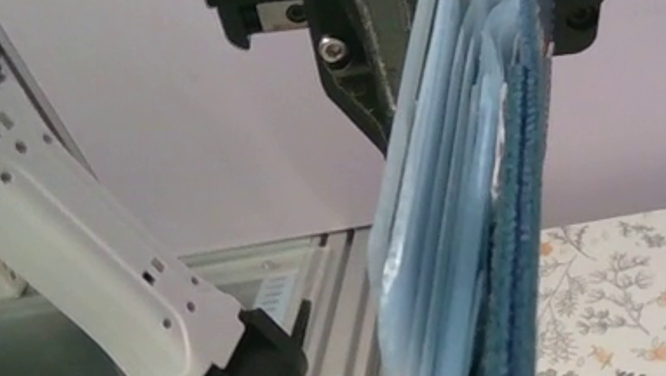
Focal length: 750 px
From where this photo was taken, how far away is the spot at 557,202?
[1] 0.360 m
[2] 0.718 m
2
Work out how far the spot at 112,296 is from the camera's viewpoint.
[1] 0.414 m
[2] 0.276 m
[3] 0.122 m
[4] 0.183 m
1
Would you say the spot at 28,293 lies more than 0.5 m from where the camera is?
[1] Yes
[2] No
1
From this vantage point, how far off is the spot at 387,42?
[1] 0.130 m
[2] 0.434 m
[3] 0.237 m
1
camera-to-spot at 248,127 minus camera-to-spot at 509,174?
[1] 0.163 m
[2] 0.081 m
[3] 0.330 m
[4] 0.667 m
4
